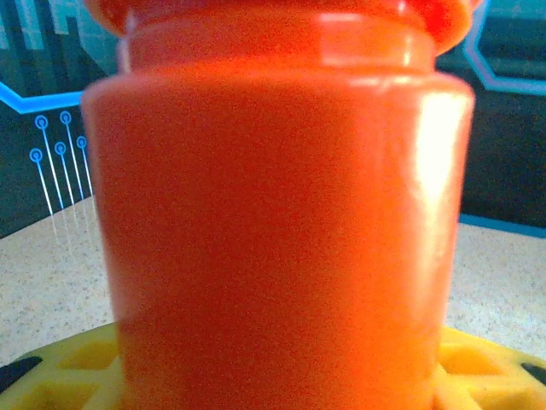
Prompt: farther from camera: point (379, 377) or point (535, 145)?
Response: point (535, 145)

Prompt: Checking: how far is point (55, 324) from my camera right now? Roughly is fine.
Response: 11 inches

Prompt: Point (465, 249) or point (337, 293), farther from camera?
Response: point (465, 249)

Prompt: How far away from the viewer does point (455, 318) sit? Roughly is fine.
Response: 13 inches

Prompt: i need the depth for point (478, 273)
Roughly is fine.
Response: 16 inches

